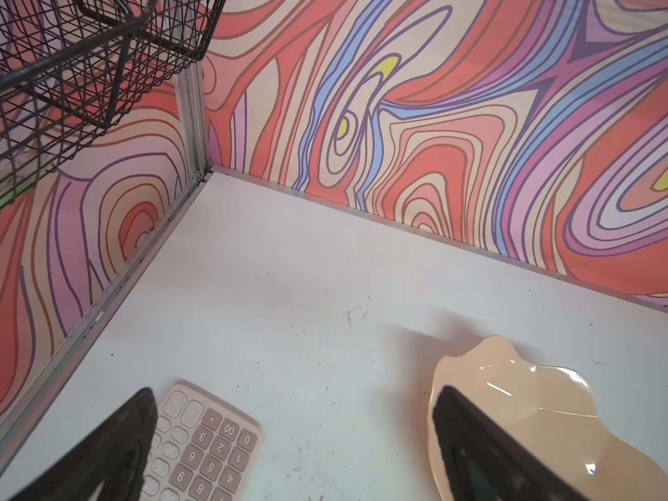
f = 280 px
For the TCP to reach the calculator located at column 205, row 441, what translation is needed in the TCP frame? 0.088 m left; 0.212 m down; 0.115 m forward.
